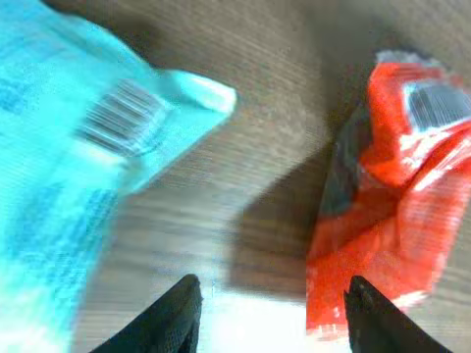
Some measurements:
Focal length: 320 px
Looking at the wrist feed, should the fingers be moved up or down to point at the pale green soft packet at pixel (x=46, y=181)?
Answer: up
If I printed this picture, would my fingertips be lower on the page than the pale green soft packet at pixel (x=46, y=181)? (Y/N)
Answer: Y
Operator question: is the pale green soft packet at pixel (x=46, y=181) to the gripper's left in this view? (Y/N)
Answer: Y
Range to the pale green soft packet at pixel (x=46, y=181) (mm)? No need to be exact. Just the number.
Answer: 73
